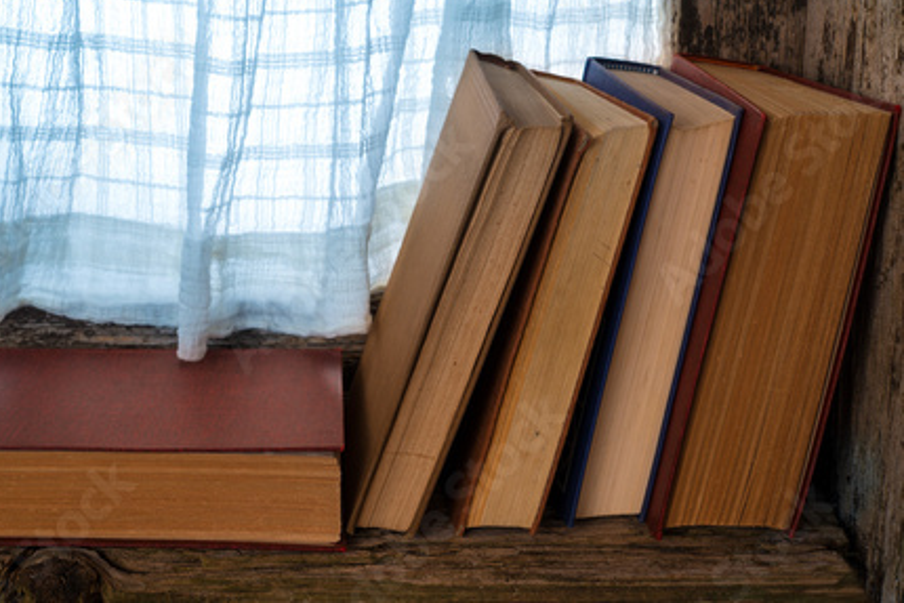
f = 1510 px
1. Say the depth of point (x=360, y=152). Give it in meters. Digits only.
0.723
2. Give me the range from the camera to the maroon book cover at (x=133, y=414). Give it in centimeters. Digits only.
68.0
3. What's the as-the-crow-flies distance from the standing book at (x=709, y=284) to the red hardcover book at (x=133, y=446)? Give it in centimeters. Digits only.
25.9
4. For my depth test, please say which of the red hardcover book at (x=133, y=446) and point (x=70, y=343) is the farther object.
point (x=70, y=343)
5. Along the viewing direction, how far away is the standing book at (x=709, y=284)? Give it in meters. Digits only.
0.656
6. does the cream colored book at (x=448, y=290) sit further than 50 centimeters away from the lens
Yes
